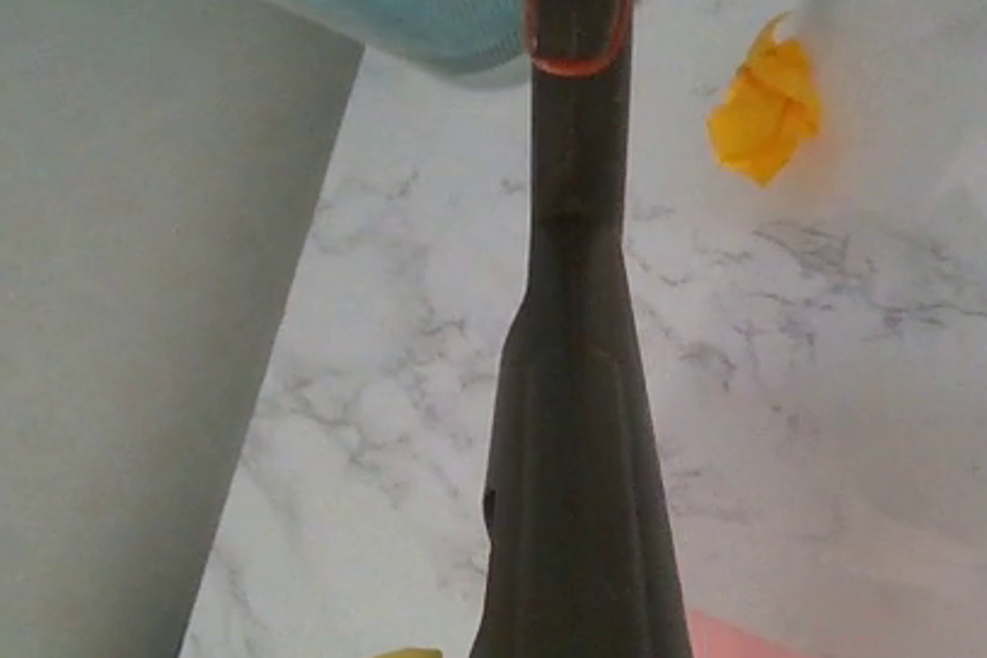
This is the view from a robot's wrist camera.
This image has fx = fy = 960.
Looking at the picture, what's the actual width of the orange-yellow paper scrap in centimetres?
About 3.5 cm.
Let me know the depth of the orange-yellow paper scrap. (in centimetres)
About 33.4 cm.
How long is the orange-yellow paper scrap, as best you can tell in centimetres?
About 5.1 cm.
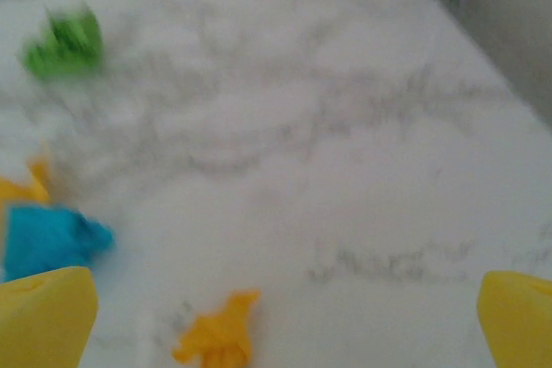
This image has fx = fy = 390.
Looking at the picture, what's the actual width of the green wad in centimetres?
About 4.6 cm.
Let me know the depth of the green wad. (in centimetres)
About 29.3 cm.
